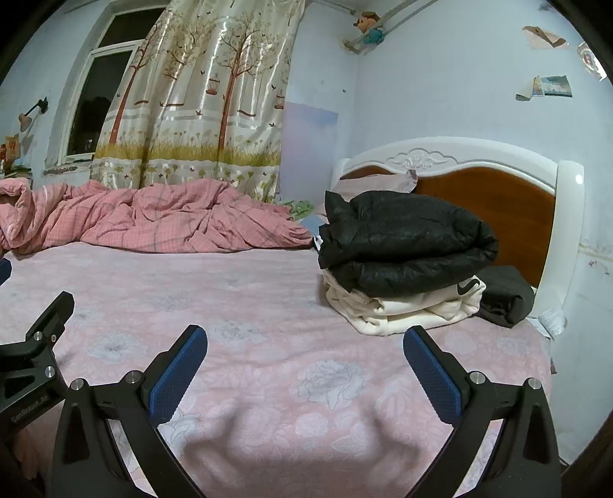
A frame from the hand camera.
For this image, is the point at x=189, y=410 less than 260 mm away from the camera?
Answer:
yes
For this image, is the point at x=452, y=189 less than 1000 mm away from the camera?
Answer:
yes
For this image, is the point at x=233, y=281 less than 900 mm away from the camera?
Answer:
yes
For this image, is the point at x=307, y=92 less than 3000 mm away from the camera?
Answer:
yes
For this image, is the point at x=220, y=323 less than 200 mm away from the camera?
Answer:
no
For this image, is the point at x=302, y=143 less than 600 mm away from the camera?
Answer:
no
